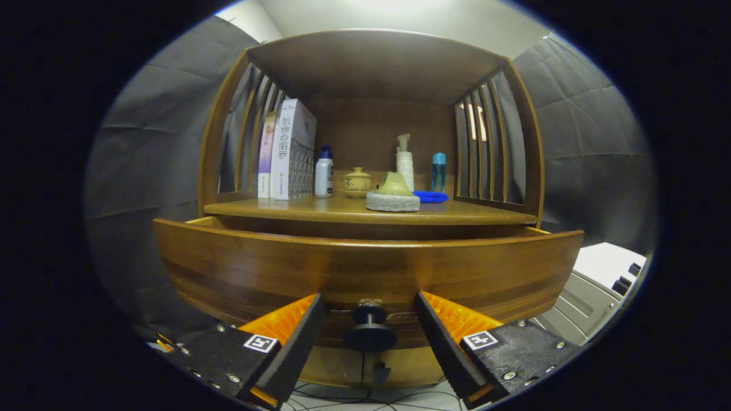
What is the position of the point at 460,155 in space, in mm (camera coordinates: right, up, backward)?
(281, 173, -524)

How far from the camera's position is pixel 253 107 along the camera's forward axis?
1.099ft

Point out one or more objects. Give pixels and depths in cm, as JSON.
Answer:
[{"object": "blue cloth", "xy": [431, 196], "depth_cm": 41.6}, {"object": "blue cap", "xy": [326, 152], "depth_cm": 43.6}, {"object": "blue bottle", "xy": [438, 171], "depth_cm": 47.2}, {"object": "green handle", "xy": [394, 184], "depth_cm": 25.9}, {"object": "small lidded teacup", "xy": [356, 182], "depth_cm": 44.8}, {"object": "pump bottle", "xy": [404, 162], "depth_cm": 48.2}]

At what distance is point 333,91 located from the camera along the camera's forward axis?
493 mm

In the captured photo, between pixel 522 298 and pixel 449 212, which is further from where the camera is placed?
pixel 449 212

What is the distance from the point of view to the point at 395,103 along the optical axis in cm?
54.6

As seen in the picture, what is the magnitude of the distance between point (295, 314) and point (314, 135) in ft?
1.69

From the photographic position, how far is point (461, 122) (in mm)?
499

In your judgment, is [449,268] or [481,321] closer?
[481,321]

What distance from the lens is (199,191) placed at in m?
0.23

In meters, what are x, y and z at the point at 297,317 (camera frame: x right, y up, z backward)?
(-0.045, -0.083, -0.103)

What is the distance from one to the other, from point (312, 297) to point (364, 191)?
33.8 cm

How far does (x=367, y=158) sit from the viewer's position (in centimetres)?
56.4

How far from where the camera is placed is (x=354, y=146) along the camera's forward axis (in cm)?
56.1

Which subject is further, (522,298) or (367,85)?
(367,85)

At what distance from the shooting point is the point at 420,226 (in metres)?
0.24

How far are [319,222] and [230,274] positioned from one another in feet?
0.42

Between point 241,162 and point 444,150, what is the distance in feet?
1.81
